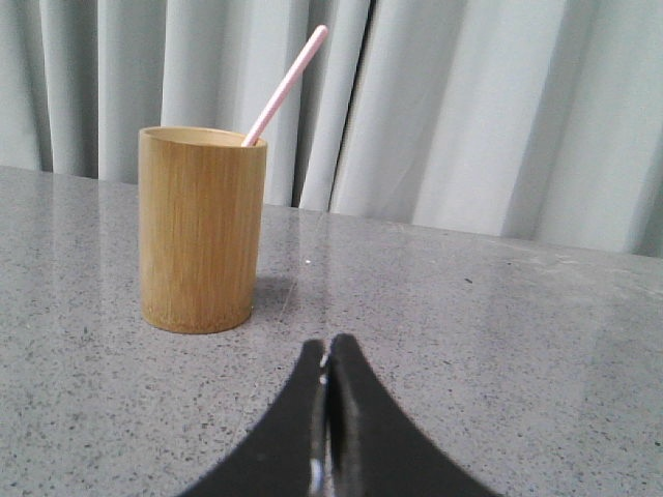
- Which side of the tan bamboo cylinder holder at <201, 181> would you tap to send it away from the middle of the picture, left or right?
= right
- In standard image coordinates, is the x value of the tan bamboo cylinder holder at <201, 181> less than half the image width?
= yes
